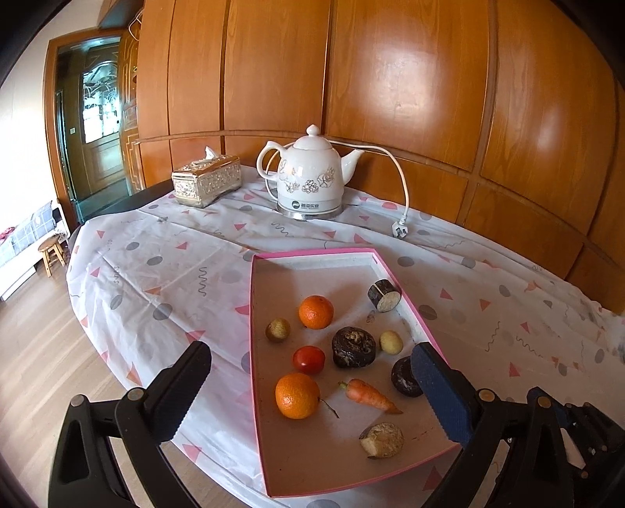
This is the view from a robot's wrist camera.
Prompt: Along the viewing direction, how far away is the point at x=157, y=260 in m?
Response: 0.361 meters

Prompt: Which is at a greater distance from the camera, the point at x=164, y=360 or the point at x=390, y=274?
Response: The point at x=390, y=274

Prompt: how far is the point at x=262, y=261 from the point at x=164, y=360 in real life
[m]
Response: 0.188 meters

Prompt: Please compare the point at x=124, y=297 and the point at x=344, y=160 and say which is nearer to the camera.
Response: The point at x=124, y=297

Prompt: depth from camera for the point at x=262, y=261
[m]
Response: 0.335 meters

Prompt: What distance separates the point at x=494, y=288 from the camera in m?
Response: 0.349 meters

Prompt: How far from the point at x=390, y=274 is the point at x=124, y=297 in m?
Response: 0.390 meters

